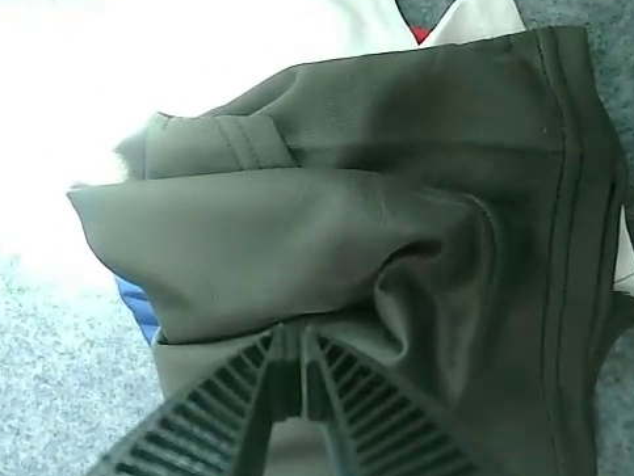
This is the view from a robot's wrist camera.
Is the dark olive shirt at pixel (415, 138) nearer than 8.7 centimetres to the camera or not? No
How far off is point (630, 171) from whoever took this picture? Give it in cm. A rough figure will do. 26 centimetres
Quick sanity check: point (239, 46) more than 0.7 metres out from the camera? No
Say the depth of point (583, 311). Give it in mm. 227 millimetres
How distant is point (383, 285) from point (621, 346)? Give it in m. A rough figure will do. 0.13 metres
